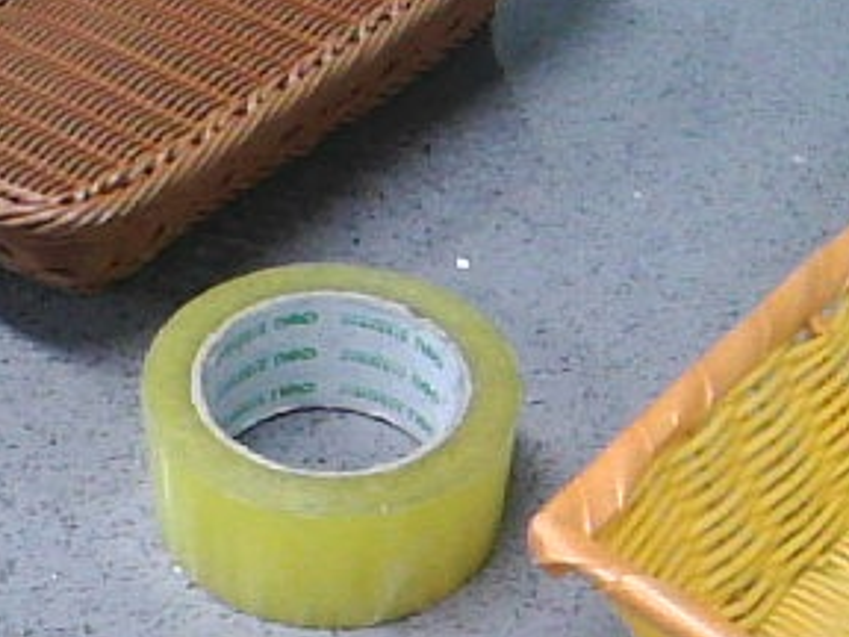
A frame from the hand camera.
<question>What depth would a depth sensor at the camera report for the yellow-green tape roll at column 299, row 547?</question>
<answer>Approximately 39.5 centimeters</answer>
<question>The yellow-green tape roll at column 299, row 547: how wide?</question>
<answer>Approximately 10.2 centimeters</answer>
